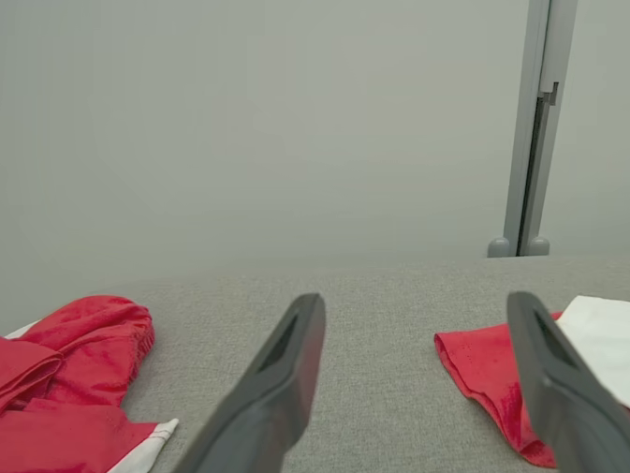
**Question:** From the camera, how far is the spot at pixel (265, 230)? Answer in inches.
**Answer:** 32.0 in

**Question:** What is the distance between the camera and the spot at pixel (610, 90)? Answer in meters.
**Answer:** 0.650 m

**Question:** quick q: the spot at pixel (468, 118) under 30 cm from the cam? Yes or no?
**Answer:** no

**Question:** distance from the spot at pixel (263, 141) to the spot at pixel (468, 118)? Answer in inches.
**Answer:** 12.5 in

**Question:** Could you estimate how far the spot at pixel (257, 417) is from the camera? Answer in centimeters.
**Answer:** 7.5 cm

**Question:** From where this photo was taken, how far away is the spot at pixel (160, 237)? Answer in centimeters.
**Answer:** 83.4 cm

